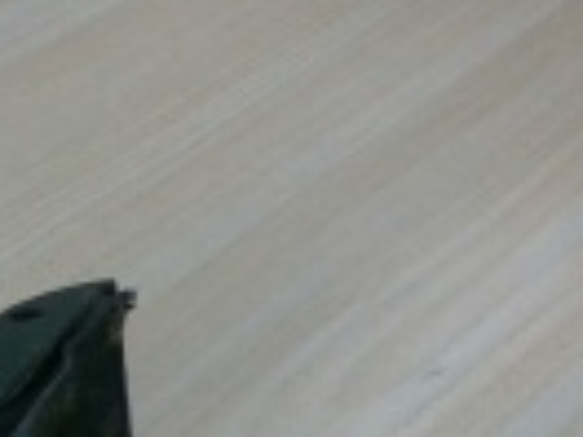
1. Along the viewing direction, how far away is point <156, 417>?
Its depth is about 17.9cm.
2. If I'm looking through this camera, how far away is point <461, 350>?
That's 18.4cm.
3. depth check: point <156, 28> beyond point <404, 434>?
yes
